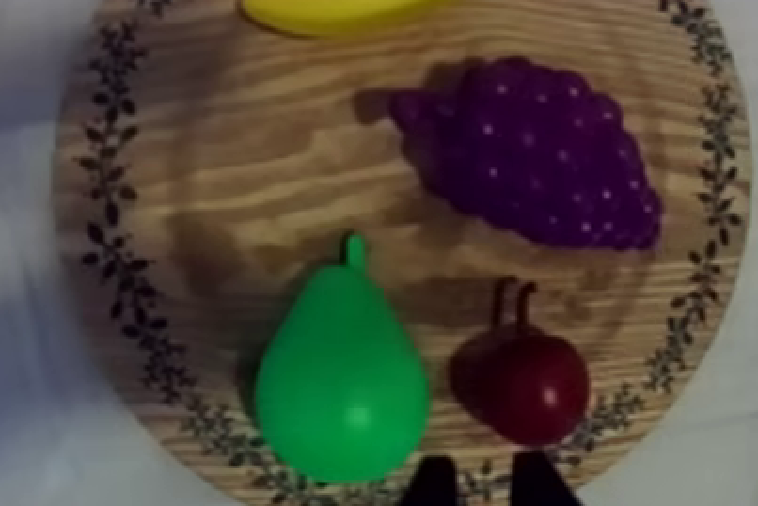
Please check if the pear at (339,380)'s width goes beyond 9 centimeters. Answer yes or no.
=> No.
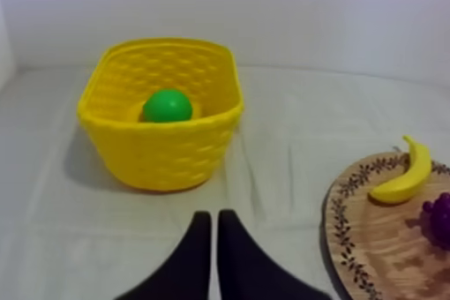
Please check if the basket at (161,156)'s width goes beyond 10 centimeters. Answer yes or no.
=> Yes.
